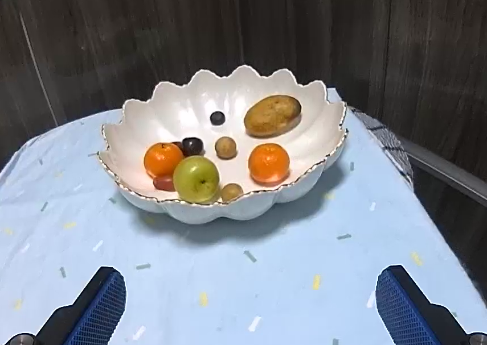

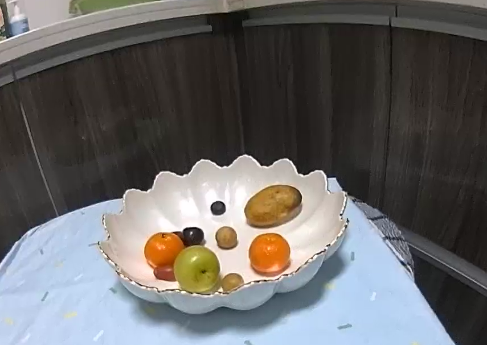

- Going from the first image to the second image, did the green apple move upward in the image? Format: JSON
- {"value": "no"}
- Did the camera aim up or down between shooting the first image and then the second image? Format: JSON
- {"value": "up"}
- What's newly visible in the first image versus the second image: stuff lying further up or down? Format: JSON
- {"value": "down"}
